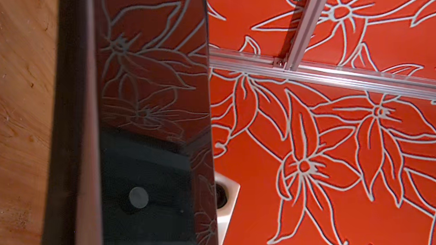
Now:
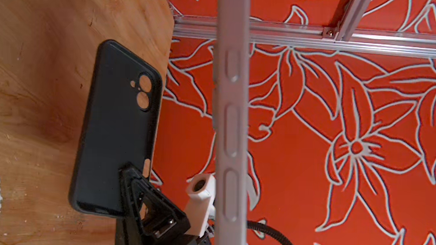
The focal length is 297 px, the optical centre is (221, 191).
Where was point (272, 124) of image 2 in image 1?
[228, 142]
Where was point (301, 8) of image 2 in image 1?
[253, 39]
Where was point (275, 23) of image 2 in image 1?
[231, 51]
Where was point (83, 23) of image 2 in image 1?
[38, 27]
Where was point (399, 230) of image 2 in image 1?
[343, 243]
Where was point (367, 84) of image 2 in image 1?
[312, 110]
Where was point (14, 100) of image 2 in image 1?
out of view
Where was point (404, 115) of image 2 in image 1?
[345, 138]
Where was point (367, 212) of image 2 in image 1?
[314, 225]
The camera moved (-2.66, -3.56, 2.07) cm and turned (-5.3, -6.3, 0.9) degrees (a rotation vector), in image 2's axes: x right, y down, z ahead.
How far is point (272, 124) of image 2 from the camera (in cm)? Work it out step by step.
Same point in image 1: (228, 142)
Lens distortion: small, but non-square pixels can throw off triangulation
Depth: about 71.1 cm
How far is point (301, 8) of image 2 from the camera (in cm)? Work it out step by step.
Same point in image 1: (253, 39)
Lens distortion: small, but non-square pixels can throw off triangulation
Depth: about 64.4 cm
